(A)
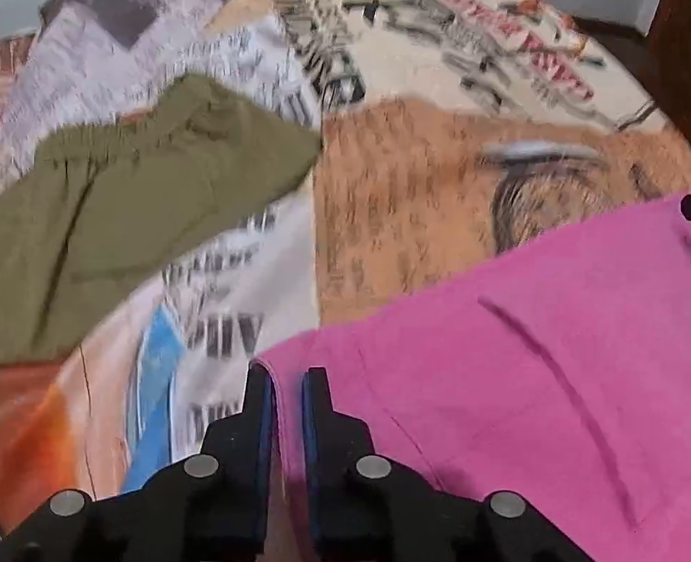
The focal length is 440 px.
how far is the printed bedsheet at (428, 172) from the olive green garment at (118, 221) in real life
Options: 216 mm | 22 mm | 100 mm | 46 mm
216 mm
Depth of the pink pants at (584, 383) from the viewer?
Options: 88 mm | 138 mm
138 mm
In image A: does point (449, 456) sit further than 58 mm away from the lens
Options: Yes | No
Yes
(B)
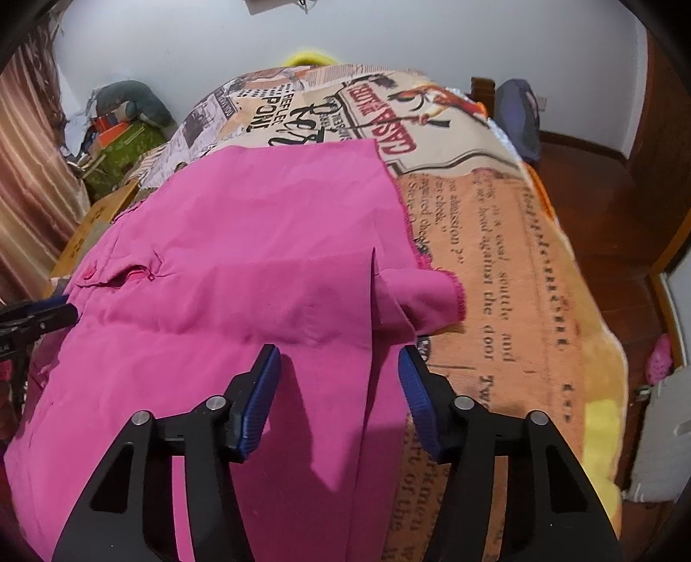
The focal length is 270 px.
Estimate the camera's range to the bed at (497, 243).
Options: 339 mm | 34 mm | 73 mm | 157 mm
157 mm
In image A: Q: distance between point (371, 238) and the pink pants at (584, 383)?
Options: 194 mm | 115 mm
115 mm
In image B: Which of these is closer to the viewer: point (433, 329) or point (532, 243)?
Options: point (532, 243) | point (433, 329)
point (433, 329)
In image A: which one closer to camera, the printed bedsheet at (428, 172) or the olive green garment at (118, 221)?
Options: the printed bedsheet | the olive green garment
the printed bedsheet
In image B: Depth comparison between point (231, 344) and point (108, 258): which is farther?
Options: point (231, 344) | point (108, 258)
point (108, 258)
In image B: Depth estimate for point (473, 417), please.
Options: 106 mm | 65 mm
65 mm
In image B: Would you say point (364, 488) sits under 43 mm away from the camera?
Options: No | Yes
No
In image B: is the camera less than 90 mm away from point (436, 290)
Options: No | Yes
No
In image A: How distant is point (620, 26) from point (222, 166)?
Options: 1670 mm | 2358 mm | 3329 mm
2358 mm
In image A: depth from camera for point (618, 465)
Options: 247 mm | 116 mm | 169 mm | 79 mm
116 mm
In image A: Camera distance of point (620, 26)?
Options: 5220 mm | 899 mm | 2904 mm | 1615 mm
1615 mm
